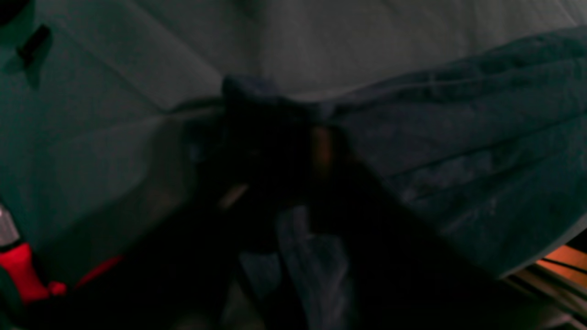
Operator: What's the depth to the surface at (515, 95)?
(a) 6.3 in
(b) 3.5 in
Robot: a
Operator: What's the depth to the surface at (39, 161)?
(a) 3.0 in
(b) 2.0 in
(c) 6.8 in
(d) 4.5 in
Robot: d
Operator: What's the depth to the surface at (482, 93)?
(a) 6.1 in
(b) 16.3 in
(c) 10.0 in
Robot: a
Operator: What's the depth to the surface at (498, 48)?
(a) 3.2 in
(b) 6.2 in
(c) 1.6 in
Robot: b
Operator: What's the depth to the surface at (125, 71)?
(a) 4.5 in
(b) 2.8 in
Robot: a
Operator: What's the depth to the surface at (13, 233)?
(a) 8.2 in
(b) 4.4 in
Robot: b
